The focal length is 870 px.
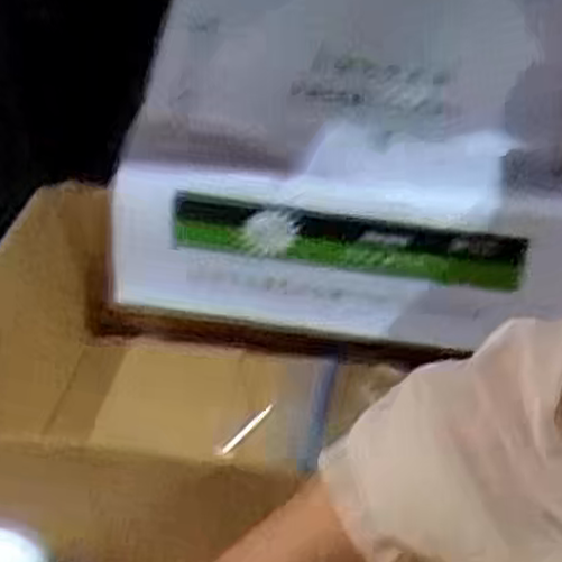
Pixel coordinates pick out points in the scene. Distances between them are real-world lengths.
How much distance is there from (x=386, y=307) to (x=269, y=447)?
23.3cm

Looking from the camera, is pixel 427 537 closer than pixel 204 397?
Yes

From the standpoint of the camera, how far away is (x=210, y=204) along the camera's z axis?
106.8 centimetres

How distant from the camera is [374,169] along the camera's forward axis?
1057 mm

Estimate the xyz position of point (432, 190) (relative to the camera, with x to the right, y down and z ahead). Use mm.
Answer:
(188, -112, 1083)

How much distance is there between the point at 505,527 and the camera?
15.65 inches

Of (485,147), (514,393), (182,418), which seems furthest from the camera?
(182,418)

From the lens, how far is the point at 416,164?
41.62 inches

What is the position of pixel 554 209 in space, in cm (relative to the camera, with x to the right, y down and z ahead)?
(30.7, -8.0, 97.3)

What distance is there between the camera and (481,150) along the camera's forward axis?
3.446 feet

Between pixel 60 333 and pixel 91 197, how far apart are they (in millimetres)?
191

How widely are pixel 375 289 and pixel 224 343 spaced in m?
0.216

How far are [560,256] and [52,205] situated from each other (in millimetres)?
595

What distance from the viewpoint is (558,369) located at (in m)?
0.382

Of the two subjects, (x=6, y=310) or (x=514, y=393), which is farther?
(x=6, y=310)

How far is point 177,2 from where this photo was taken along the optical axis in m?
1.050

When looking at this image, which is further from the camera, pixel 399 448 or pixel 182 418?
pixel 182 418

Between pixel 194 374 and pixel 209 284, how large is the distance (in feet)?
0.441

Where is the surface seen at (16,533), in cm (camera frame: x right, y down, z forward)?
(-22.0, 20.9, 70.9)

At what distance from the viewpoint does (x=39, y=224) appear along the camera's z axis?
1.046m

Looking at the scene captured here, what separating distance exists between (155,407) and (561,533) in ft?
2.751

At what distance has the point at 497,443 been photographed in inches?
15.64

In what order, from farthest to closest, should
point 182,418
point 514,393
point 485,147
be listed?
point 182,418, point 485,147, point 514,393
